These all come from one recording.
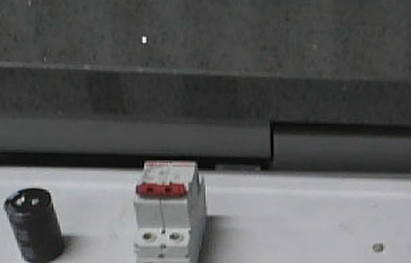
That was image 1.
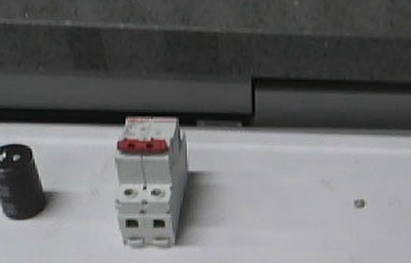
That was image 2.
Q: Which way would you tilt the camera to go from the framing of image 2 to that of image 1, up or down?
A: up
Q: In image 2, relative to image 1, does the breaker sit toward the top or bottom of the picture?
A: top
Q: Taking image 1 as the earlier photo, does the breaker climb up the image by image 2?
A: yes
